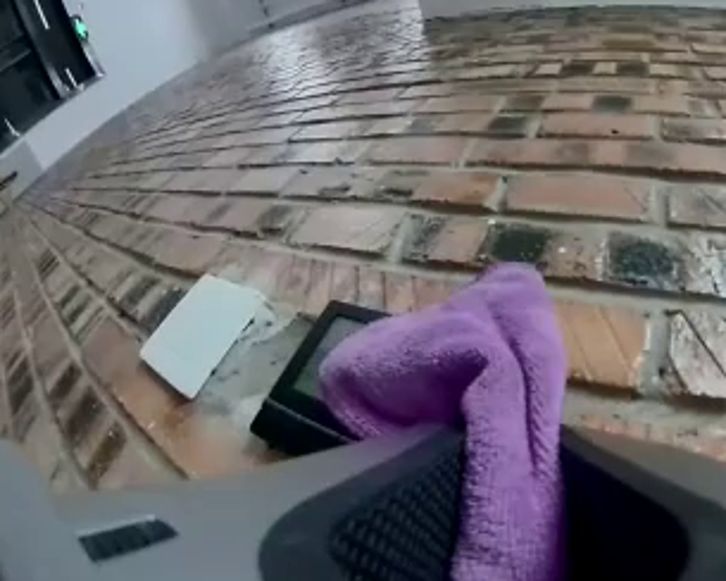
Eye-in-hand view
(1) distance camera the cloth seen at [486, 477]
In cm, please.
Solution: Estimated at 9.2 cm.
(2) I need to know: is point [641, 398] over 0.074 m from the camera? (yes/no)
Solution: Yes.
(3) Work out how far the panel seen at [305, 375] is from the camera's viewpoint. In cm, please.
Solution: It's 19.6 cm away.
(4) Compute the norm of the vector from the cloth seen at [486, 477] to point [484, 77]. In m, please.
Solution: They're about 0.514 m apart.
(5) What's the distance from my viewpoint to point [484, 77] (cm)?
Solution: About 44.0 cm.
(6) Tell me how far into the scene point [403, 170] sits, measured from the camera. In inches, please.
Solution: Close to 12.9 in.
